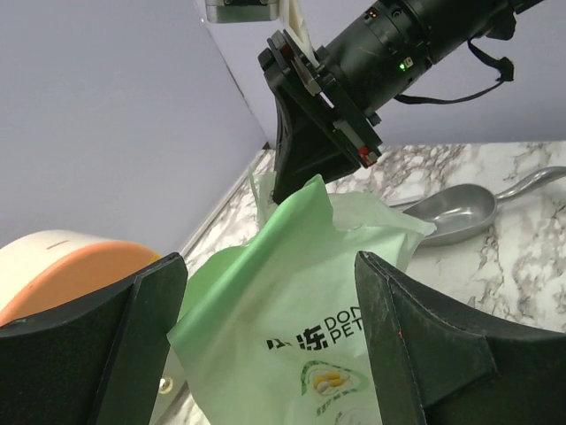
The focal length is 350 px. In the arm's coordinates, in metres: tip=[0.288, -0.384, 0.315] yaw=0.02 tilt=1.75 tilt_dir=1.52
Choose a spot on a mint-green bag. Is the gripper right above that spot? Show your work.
Mint-green bag: pixel (268, 341)
Where the gripper would land: (311, 325)
Offset right in the image ≈ -0.022 m
Offset up in the image ≈ -0.007 m
Image right, in the arm's axes = (cos(yaw), sin(yaw)) = (cos(0.02), sin(0.02)) = (1.000, 0.020)
Image up, in the arm's axes = (-sin(yaw), cos(yaw)) = (-0.020, 1.000)
Move = offset right × image right + offset up × image up = -0.022 × (1.000, 0.020) + (-0.007) × (-0.020, 1.000) = (-0.022, -0.007) m
New position = tip + move = (0.288, -0.384) + (-0.022, -0.007) = (0.266, -0.391) m
Length of the move = √((-0.022)² + (-0.007)²) = 0.023 m
Lined up (within 0.02 m)? 0.023 ≥ 0.02, so no
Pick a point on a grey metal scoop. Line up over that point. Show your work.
Grey metal scoop: pixel (462, 210)
Where the gripper would land: (311, 325)
Offset right in the image ≈ 0.167 m
Offset up in the image ≈ 0.286 m
Image right, in the arm's axes = (cos(yaw), sin(yaw)) = (cos(0.02), sin(0.02)) = (1.000, 0.020)
Image up, in the arm's axes = (-sin(yaw), cos(yaw)) = (-0.020, 1.000)
Move = offset right × image right + offset up × image up = 0.167 × (1.000, 0.020) + 0.286 × (-0.020, 1.000) = (0.161, 0.289) m
New position = tip + move = (0.288, -0.384) + (0.161, 0.289) = (0.449, -0.095) m
Length of the move = √(0.161² + 0.289²) = 0.331 m
Lined up already (within 0.02 m)? 0.331 ≥ 0.02, so no
